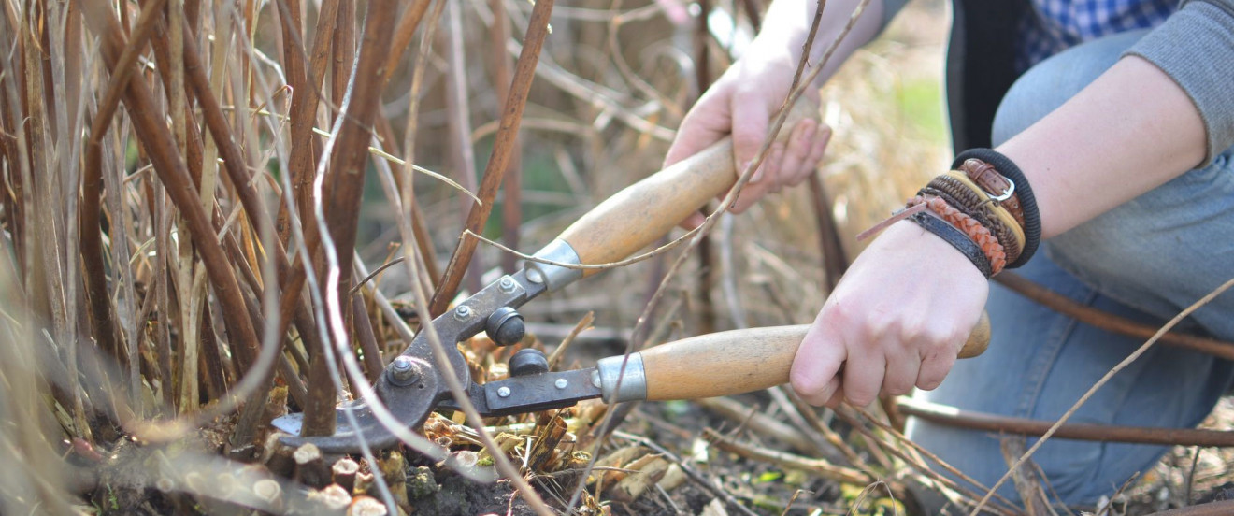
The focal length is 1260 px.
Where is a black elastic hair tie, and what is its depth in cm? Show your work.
Pixel: (1019, 193)
Endpoints: (985, 149), (1038, 245)
Apparent span = √((1038 - 985)² + (245 - 149)²) = 110 px
Real span ≈ 6.0 cm
Distance from the camera = focal length · real span / apparent span = 1260 · 6.0 / 110 = 68.7 cm
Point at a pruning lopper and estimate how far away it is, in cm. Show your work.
Pixel: (566, 389)
Endpoints: (279, 428), (985, 320)
Apparent span = √((985 - 279)² + (428 - 320)²) = 714 px
Real span ≈ 38.0 cm
Distance from the camera = focal length · real span / apparent span = 1260 · 38.0 / 714 = 67.1 cm
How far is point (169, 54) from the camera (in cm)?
58.2
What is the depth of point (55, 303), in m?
0.633
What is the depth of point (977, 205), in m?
0.680
